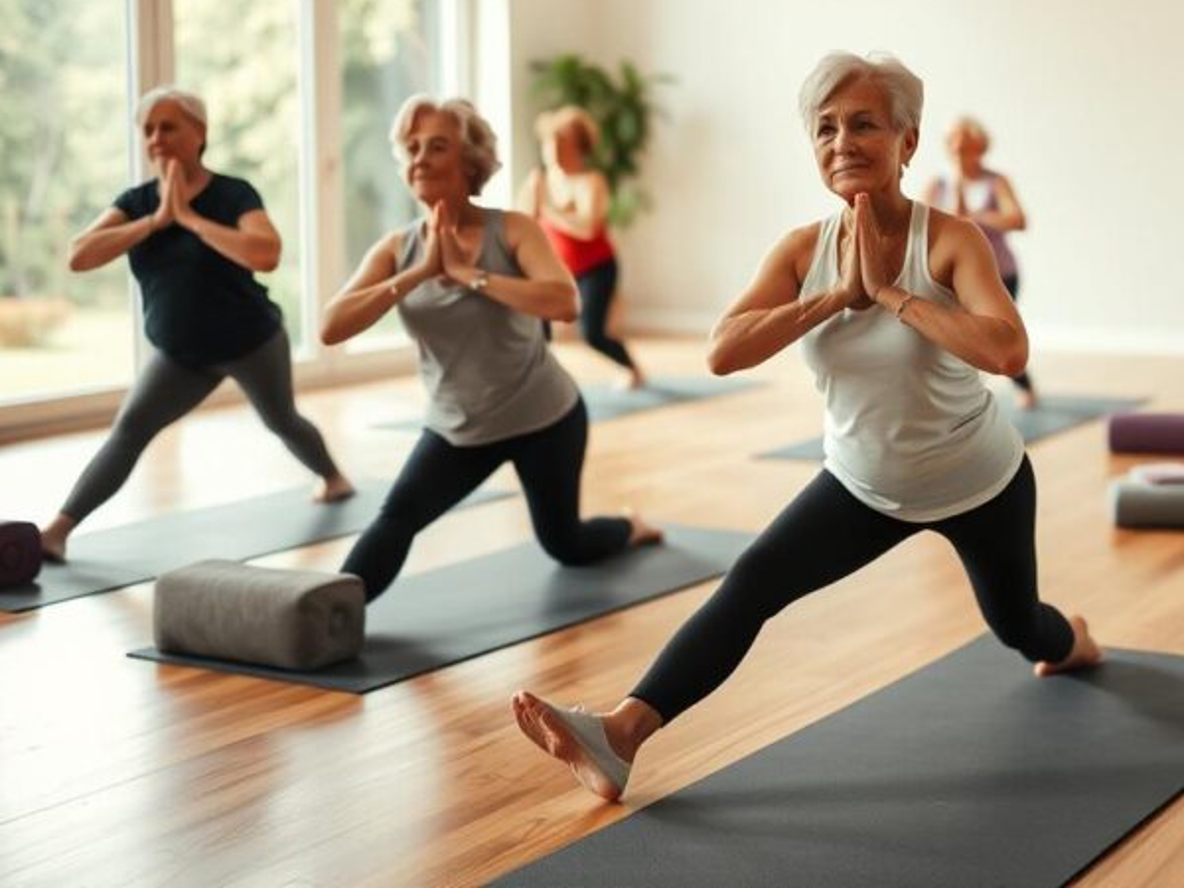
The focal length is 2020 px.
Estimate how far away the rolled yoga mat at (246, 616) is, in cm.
382.4
